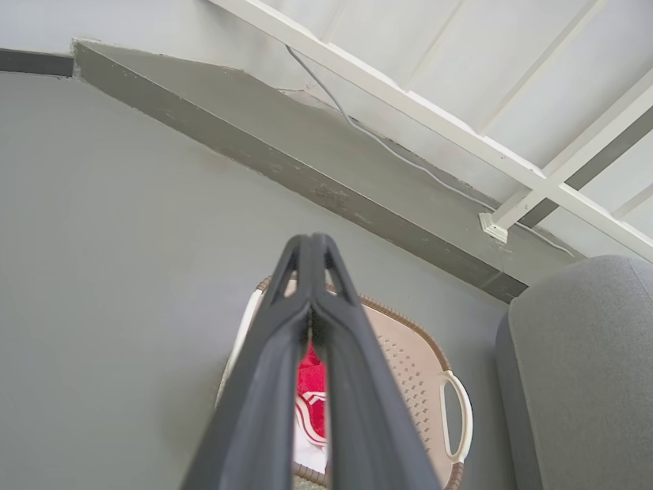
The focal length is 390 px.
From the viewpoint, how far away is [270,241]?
66.3cm

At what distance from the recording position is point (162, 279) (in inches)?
20.50

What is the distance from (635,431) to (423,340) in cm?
23.9

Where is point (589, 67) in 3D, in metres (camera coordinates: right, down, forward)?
(0.552, -0.374, 0.819)

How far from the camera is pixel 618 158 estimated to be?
0.96 metres

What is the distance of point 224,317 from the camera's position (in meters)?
0.54

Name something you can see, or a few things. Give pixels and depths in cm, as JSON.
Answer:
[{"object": "basket", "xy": [415, 365], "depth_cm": 52.7}]

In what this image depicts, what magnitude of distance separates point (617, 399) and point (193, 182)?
66.8 centimetres

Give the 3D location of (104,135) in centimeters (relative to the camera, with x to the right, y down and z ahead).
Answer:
(-38.0, -18.7, 61.9)

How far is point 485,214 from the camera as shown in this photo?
0.95 meters

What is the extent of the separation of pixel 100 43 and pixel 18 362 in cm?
56.8

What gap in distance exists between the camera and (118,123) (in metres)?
0.65

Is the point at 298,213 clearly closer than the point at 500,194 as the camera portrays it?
Yes

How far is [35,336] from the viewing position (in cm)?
40.2

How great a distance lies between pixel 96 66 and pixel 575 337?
0.89m

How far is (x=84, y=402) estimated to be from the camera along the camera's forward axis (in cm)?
39.3

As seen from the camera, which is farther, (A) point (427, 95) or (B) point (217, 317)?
(A) point (427, 95)

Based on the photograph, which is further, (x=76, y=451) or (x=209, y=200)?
(x=209, y=200)
